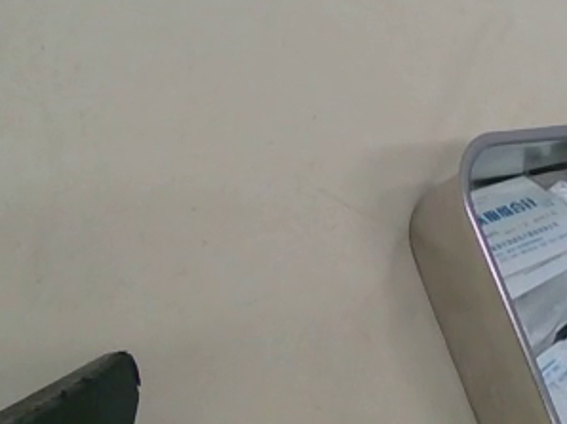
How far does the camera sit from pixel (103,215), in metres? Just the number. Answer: 0.250
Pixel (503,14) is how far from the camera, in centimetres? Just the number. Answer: 39.8
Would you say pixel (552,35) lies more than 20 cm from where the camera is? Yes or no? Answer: Yes
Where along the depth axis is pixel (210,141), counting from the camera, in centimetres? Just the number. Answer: 28.0
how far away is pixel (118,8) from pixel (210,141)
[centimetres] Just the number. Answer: 5.9
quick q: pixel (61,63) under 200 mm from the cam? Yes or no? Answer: No
